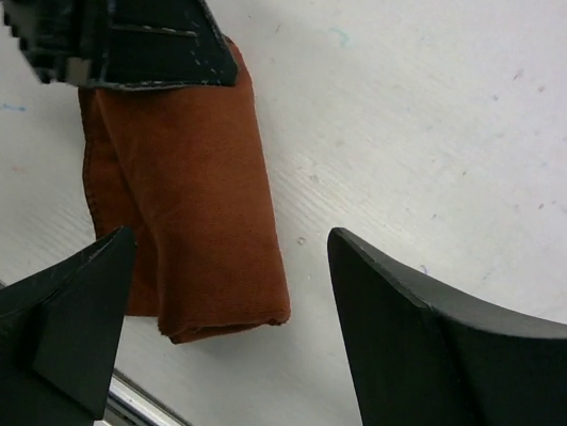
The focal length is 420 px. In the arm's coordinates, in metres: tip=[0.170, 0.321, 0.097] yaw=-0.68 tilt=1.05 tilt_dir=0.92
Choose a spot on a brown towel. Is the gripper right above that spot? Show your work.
Brown towel: at (175, 170)
Spot straight below the gripper: (235, 243)
Offset right in the picture ≈ -0.028 m
Offset up in the picture ≈ 0.033 m
Picture right, in the arm's axes = (cos(yaw), sin(yaw)) = (cos(-0.68), sin(-0.68)) = (0.778, -0.629)
Picture up, in the arm's axes = (-sin(yaw), cos(yaw)) = (0.629, 0.778)
Move = offset right × picture right + offset up × picture up = -0.028 × (0.778, -0.629) + 0.033 × (0.629, 0.778) = (-0.001, 0.043) m
Goal = tip + move = (0.170, 0.321) + (-0.001, 0.043) = (0.169, 0.364) m
Length of the move = √((-0.001)² + 0.043²) = 0.043 m
Lined up (within 0.02 m)? 0.043 ≥ 0.02, so no
